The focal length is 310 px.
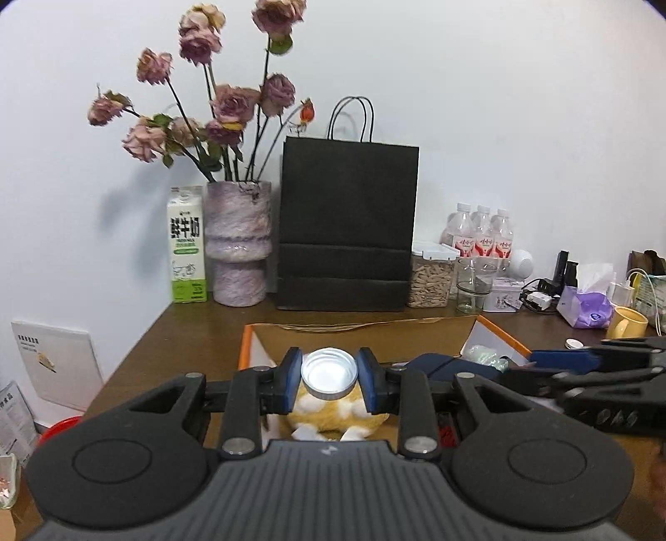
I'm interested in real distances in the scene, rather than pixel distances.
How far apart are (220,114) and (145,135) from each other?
123 mm

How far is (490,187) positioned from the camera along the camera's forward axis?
68.4 centimetres

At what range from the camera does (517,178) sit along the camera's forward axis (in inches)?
26.86

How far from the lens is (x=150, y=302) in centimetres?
68.7

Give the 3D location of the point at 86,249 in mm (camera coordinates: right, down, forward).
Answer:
(-638, -75, 626)

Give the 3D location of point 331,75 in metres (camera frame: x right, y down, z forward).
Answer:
(0.001, -0.445, 0.575)

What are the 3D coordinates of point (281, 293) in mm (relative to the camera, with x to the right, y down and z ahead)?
(-94, 28, 591)

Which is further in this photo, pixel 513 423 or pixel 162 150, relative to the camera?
pixel 162 150

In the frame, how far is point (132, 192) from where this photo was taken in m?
0.606

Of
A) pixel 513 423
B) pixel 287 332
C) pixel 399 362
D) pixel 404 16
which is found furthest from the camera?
pixel 404 16

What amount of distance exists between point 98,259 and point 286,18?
2.306 ft

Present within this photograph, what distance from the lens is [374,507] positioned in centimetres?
4.2

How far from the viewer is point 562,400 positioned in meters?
0.120

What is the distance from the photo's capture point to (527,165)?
26.54 inches

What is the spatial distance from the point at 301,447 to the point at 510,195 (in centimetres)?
83.3

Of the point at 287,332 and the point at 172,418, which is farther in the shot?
the point at 287,332

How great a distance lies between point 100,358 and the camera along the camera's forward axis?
0.718m

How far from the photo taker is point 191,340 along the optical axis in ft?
1.494

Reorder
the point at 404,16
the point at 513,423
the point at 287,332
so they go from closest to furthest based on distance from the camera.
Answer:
the point at 513,423 < the point at 287,332 < the point at 404,16

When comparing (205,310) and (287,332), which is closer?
(287,332)

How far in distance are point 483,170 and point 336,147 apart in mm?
392

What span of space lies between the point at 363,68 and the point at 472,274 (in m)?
0.520

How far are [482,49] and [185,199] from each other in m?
0.804
